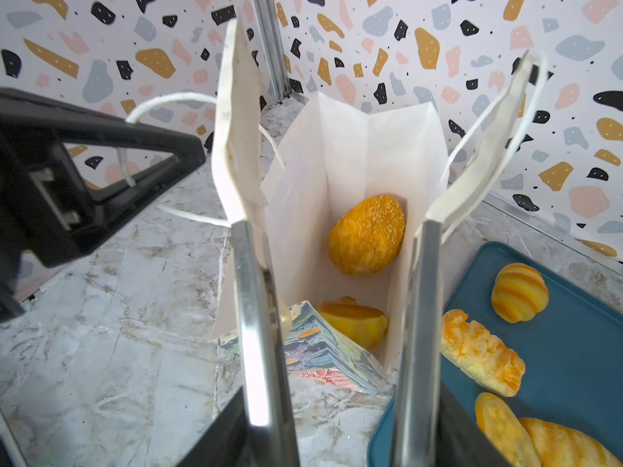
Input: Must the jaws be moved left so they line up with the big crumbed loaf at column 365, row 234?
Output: no
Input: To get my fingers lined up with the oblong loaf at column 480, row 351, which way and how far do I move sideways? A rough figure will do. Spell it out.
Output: eighteen centimetres to the right
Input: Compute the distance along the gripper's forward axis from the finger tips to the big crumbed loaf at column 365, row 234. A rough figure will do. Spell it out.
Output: twenty-one centimetres
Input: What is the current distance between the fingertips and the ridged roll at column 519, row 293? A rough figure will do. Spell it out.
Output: thirty-eight centimetres
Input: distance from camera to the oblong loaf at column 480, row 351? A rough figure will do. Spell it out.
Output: thirty-three centimetres
